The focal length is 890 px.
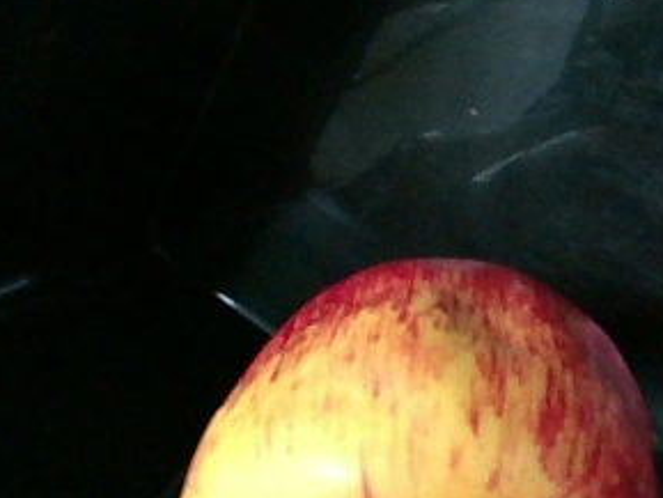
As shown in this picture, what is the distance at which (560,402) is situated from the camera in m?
0.117

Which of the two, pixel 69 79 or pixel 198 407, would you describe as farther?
pixel 198 407

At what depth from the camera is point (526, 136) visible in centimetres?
18.4

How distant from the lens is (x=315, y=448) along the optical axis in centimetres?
11.3

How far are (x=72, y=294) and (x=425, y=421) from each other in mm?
121

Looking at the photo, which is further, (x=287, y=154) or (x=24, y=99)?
(x=287, y=154)

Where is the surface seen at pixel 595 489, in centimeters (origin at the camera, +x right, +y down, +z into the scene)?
(3.4, 3.1, 11.3)

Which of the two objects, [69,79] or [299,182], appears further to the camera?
[299,182]

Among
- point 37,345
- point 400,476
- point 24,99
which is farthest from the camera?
point 37,345

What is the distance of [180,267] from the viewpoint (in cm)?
23.3

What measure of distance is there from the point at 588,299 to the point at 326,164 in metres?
0.067

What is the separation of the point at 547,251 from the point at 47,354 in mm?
106

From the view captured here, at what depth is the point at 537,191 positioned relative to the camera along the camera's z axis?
18.7 cm

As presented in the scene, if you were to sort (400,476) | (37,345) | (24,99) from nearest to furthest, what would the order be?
(400,476)
(24,99)
(37,345)

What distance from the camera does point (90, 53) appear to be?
0.173 meters

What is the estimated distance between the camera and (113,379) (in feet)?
0.655

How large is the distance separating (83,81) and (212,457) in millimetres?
85

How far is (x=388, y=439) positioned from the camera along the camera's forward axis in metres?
0.111

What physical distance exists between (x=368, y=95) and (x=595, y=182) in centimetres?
5.4

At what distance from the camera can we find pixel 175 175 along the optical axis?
0.742ft

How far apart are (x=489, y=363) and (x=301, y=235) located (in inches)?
4.08

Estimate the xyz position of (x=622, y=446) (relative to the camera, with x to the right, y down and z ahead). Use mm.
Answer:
(40, 27, 119)

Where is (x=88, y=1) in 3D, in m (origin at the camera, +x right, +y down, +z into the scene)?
(-0.042, -0.044, 0.163)
